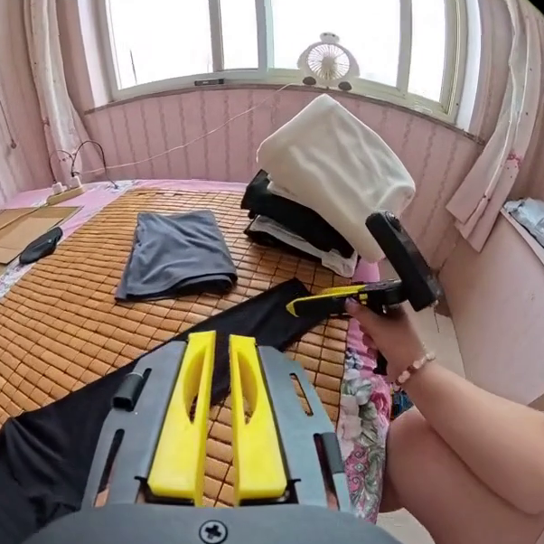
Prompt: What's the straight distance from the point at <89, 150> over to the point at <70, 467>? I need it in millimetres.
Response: 2189 mm

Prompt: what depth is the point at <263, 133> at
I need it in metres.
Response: 1.470 m

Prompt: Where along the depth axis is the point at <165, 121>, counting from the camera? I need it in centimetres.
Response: 149.7 cm

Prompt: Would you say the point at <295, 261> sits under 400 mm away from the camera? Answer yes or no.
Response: No

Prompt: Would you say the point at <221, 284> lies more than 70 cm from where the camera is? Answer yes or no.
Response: No

